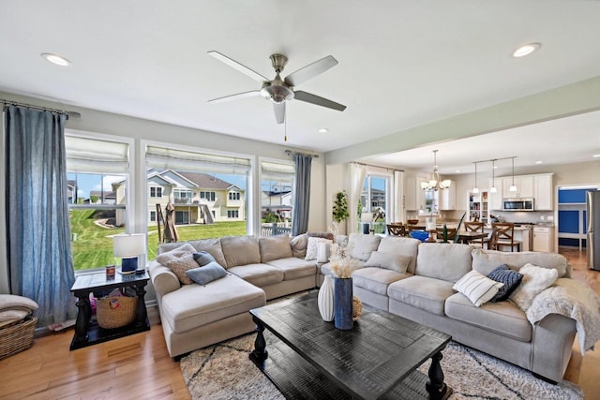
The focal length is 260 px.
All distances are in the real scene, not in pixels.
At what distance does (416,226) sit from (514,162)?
316 centimetres

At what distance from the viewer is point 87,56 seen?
210 centimetres

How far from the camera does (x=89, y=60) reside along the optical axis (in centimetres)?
215

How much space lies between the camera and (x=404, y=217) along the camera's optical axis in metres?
7.72

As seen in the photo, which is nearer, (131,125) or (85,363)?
(85,363)

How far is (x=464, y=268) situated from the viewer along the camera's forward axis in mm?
3004

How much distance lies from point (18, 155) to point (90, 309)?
183cm

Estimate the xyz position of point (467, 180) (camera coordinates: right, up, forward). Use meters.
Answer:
(5.74, 0.68, 8.84)

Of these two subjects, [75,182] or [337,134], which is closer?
[75,182]

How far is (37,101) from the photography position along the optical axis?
9.71 ft

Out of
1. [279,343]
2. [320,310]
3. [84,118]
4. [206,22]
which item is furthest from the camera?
[84,118]

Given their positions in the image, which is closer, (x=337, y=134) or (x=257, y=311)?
(x=257, y=311)

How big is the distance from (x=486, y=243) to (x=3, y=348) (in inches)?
313

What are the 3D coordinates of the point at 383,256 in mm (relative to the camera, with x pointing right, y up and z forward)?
(1186, -795, 3643)

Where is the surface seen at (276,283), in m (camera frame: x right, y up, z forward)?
(-0.34, -1.20, 3.70)

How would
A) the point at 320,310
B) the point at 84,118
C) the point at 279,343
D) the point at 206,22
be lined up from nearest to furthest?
the point at 206,22, the point at 320,310, the point at 279,343, the point at 84,118

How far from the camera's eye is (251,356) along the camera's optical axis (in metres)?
2.26

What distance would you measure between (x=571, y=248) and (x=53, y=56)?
12287mm

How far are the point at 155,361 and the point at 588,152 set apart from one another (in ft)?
27.7

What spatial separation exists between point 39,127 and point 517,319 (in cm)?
507

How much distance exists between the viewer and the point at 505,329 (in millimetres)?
2156

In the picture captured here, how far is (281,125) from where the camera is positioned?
394 centimetres

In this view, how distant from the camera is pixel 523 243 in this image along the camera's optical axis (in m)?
6.70
